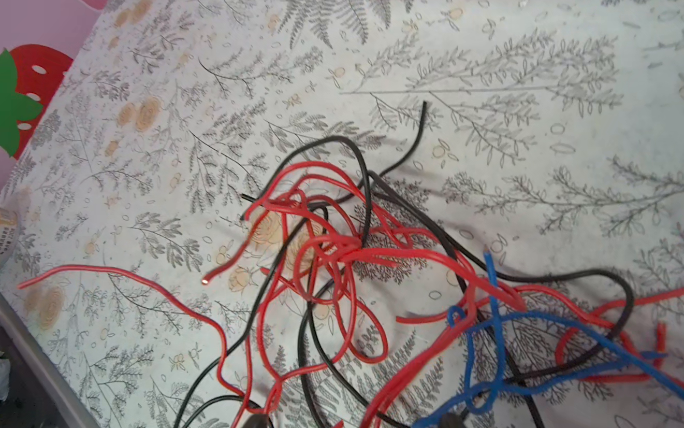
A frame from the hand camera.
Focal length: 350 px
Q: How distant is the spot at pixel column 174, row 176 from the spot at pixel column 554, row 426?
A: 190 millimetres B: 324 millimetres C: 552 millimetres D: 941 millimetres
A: B
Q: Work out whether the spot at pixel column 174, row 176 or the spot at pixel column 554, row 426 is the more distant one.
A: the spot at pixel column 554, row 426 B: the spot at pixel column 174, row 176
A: B
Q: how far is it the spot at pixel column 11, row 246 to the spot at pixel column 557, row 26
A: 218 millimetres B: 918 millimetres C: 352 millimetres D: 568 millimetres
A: D
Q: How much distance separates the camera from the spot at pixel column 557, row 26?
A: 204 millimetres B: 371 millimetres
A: A
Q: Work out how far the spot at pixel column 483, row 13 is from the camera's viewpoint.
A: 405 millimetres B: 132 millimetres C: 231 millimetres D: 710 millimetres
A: C
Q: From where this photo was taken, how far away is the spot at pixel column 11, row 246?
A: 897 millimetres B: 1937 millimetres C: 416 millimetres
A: C
